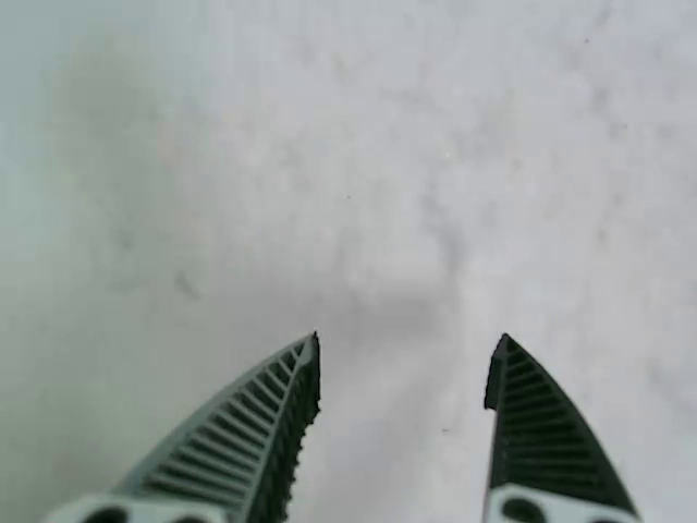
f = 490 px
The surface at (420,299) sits 0.136 m from the camera.
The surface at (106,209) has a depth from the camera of 0.150 m.
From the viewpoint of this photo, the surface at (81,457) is 0.158 m away.
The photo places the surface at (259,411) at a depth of 0.099 m.
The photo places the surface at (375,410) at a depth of 0.140 m.
